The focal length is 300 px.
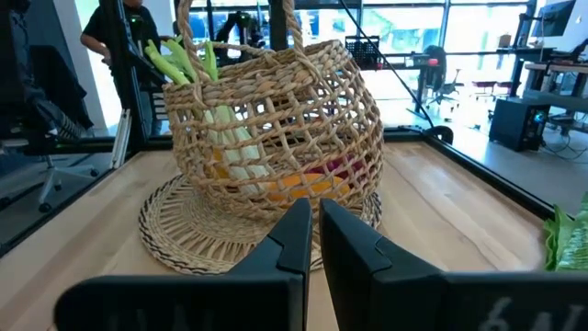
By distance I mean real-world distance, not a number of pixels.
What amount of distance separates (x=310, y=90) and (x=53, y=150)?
851 millimetres

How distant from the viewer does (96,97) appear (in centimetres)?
334.3

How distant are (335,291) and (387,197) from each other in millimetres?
417

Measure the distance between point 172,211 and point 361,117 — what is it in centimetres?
31.7

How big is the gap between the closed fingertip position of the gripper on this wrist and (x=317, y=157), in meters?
0.186

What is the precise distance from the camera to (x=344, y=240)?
75 mm

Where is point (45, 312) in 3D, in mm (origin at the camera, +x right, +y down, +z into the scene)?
(-239, 140, 285)

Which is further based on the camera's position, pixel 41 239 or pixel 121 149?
pixel 121 149

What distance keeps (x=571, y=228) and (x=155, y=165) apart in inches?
27.36

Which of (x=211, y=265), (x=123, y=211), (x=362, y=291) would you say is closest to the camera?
(x=362, y=291)

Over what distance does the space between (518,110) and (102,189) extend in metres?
3.768

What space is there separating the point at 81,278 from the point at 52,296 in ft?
0.093

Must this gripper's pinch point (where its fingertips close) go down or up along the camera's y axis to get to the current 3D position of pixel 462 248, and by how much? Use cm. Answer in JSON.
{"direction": "down", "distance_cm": 7.7}

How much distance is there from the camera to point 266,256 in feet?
0.215

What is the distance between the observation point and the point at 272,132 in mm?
280

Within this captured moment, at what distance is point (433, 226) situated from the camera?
389mm

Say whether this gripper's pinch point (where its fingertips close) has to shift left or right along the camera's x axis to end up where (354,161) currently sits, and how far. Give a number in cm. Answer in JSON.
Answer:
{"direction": "right", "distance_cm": 5.1}

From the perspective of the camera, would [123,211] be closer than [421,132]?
Yes

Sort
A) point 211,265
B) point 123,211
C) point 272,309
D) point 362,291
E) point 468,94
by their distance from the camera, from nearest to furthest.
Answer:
point 272,309
point 362,291
point 211,265
point 123,211
point 468,94

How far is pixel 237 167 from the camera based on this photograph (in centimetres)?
30.7

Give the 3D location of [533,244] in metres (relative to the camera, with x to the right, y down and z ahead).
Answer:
(0.284, 0.092, 0.352)

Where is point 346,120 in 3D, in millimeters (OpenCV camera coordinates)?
(53, -46, 300)

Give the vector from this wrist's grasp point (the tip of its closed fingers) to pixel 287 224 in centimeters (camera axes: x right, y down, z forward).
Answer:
(-1.2, -0.2, -2.6)

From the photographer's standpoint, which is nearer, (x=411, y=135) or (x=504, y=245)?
(x=504, y=245)

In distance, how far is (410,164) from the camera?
0.604m

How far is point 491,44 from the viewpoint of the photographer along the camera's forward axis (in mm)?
3686

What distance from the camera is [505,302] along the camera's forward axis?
0.037 meters
